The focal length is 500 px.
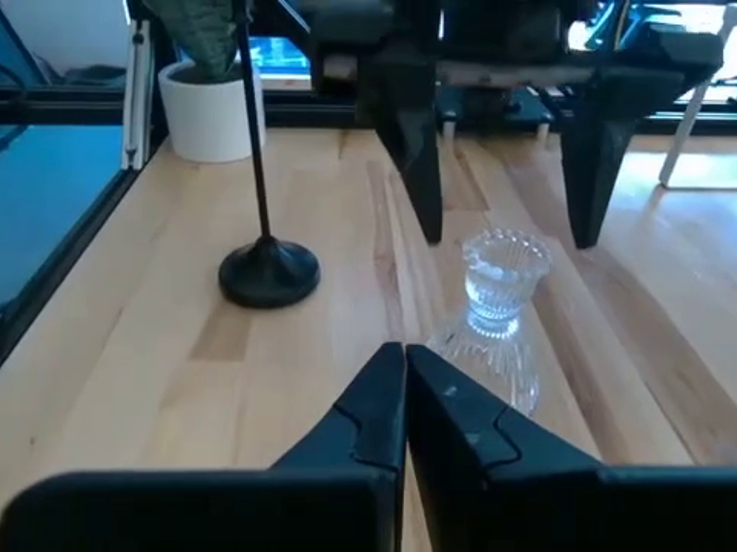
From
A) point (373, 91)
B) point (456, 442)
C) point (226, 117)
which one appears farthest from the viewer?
point (226, 117)

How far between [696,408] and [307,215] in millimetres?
296

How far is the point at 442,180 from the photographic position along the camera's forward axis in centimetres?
47.2

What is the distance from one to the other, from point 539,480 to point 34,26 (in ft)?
11.30

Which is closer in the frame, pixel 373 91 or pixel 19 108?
pixel 373 91

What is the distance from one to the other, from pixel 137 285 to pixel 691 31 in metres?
0.34

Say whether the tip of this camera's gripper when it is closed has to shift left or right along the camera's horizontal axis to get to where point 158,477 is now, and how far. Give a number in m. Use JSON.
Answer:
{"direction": "left", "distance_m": 0.024}

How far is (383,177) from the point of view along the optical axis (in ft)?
1.56

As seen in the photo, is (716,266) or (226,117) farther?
(226,117)

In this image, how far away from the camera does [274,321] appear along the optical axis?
310 millimetres

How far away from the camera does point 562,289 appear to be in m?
0.34

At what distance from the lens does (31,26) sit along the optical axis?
8.633 ft

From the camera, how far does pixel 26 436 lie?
239mm

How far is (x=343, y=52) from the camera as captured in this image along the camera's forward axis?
202 mm

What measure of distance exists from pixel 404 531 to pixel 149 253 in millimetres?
263

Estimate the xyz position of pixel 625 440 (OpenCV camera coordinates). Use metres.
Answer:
(0.129, 0.083, 0.250)

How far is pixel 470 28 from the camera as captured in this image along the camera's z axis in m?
0.21

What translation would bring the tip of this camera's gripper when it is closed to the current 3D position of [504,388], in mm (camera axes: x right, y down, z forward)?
(65, 43, 164)

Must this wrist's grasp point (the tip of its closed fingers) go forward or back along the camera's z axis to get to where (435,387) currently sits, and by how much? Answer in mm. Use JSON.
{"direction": "back", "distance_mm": 28}

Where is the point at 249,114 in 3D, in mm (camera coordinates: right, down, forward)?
(-66, -90, 274)

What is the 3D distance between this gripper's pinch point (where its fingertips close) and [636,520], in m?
0.07

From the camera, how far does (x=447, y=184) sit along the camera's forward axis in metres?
0.46

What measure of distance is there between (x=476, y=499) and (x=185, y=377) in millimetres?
242

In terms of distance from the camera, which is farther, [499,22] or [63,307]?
[63,307]

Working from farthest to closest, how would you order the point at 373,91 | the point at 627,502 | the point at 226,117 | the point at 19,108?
the point at 19,108
the point at 226,117
the point at 373,91
the point at 627,502

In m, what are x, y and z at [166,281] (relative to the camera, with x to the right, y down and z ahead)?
(-0.138, 0.004, 0.338)

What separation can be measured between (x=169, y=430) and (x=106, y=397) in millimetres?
43
